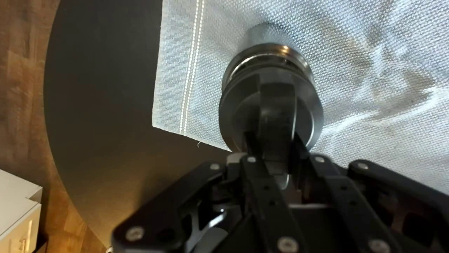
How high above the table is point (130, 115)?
approximately 0 cm

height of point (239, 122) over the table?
approximately 26 cm

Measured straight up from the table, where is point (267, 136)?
approximately 28 cm

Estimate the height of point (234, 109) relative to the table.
approximately 26 cm

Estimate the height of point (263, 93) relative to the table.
approximately 27 cm

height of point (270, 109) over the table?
approximately 28 cm

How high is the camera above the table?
approximately 42 cm

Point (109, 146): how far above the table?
approximately 0 cm

